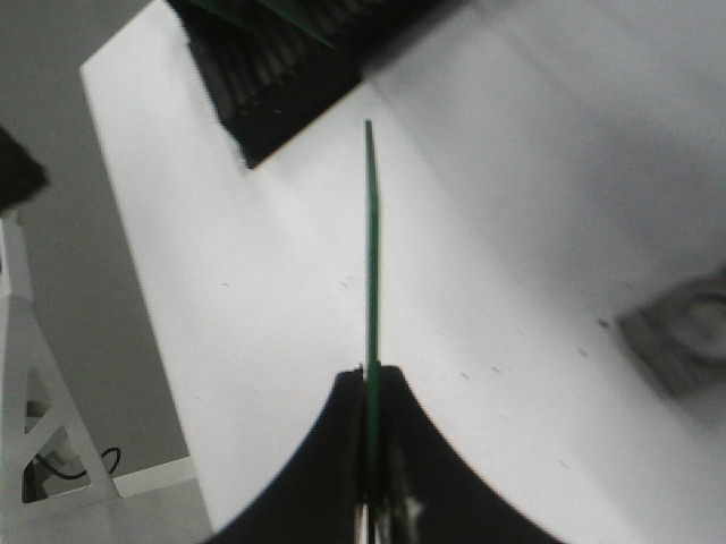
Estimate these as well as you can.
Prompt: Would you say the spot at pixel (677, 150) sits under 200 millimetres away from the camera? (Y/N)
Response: N.

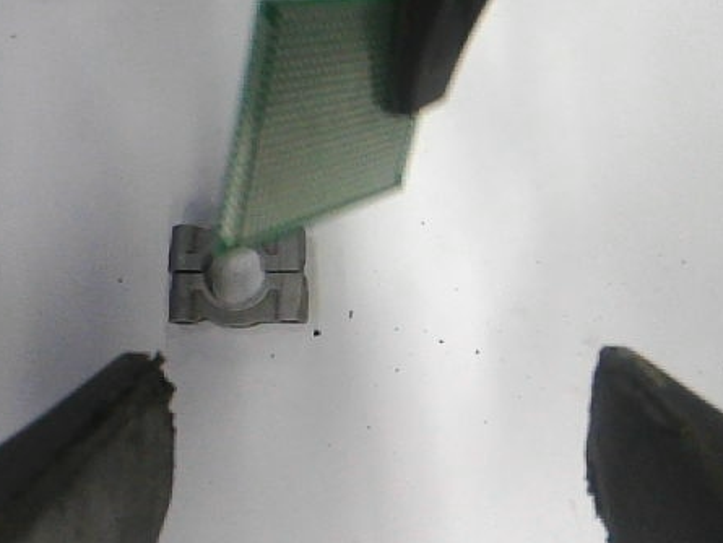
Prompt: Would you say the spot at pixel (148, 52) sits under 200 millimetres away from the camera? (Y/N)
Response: N.

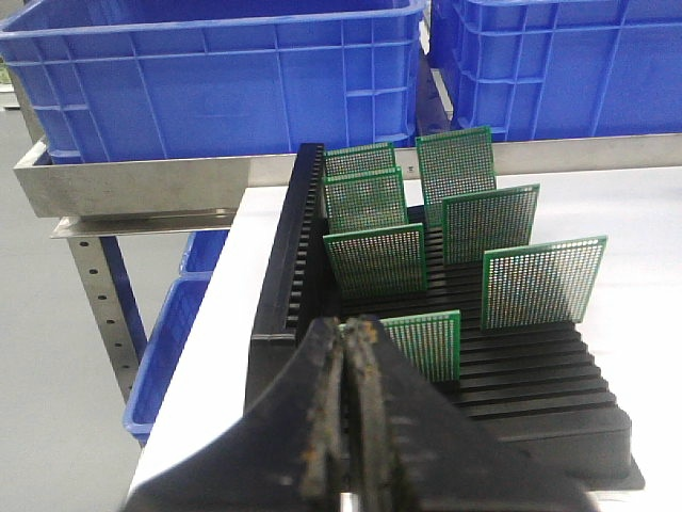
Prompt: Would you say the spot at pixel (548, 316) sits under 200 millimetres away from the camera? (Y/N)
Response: N.

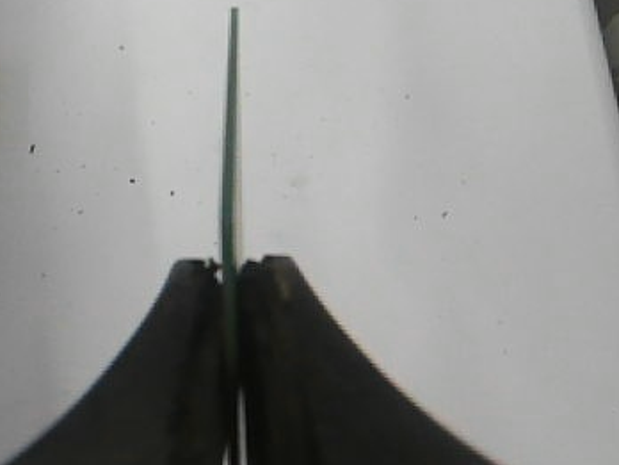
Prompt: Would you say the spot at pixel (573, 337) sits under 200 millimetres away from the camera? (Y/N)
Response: N.

